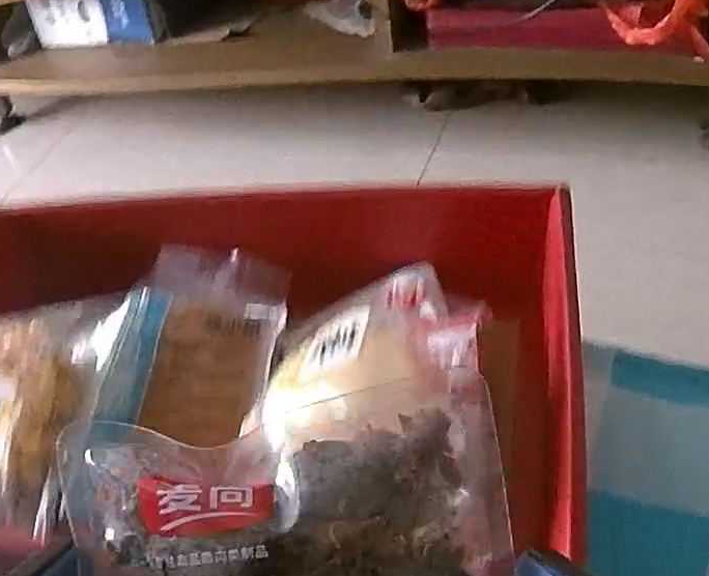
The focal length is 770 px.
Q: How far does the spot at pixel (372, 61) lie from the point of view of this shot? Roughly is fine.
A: 35 inches
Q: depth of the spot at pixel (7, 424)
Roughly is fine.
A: 10 inches
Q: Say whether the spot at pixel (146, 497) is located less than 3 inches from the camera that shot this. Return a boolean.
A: False
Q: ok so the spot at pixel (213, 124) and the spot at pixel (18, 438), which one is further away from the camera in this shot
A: The spot at pixel (213, 124)
